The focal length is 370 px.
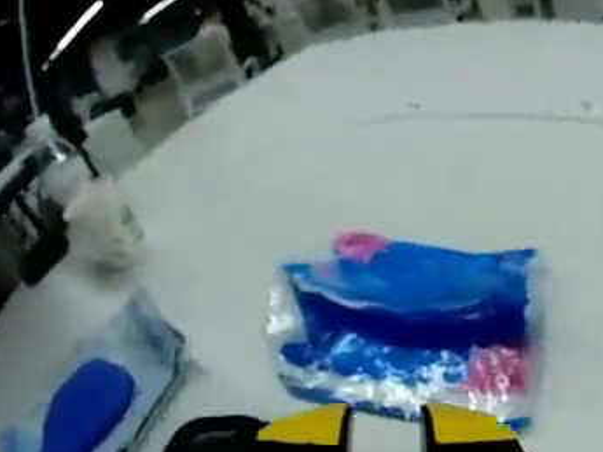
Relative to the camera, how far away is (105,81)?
3.902m

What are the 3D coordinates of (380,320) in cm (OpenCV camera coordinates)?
(3.7, 4.6, 17.2)

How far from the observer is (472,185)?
0.256m

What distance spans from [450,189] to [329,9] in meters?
2.688

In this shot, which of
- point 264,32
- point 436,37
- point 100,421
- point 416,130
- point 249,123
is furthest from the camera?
point 264,32

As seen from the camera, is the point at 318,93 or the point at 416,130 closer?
the point at 416,130

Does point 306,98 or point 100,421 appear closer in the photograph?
point 100,421

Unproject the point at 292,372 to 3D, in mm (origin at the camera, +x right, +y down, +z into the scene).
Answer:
(-6, 75, 181)

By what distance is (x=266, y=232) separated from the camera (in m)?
0.305

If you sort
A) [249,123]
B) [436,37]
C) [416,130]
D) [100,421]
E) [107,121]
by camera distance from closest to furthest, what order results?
[100,421] → [416,130] → [249,123] → [436,37] → [107,121]

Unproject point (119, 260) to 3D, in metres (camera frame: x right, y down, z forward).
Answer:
(-0.185, 0.033, 0.341)

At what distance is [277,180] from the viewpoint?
373mm

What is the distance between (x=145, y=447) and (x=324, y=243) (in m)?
0.186

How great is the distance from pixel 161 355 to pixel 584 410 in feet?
0.764

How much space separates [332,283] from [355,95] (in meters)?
0.390

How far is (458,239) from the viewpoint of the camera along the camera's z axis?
0.218 meters

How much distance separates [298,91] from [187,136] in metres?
0.219

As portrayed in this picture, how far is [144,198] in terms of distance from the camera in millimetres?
493

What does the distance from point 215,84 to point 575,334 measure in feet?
8.270

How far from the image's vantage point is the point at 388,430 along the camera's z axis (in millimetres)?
144

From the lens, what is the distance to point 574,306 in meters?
0.149

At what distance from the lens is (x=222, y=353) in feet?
0.719

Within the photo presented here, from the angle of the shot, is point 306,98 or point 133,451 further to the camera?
point 306,98
